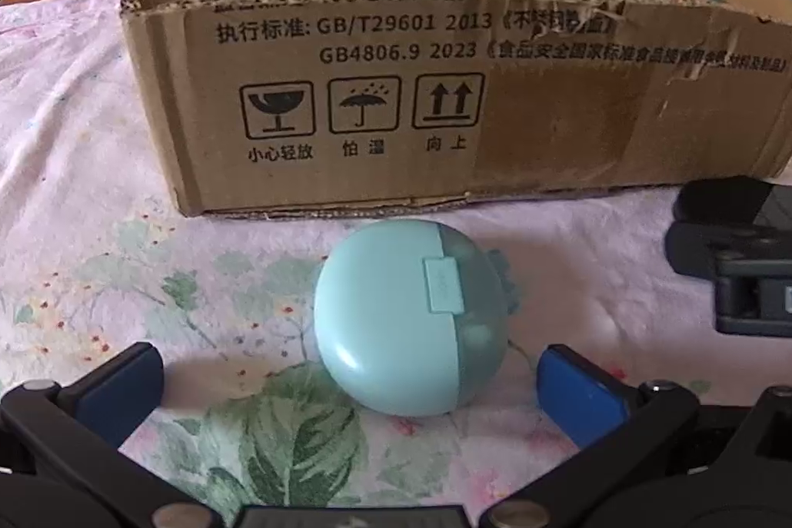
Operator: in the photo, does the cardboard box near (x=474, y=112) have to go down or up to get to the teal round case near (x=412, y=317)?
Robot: down
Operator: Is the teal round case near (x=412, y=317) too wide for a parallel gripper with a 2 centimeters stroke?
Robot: yes
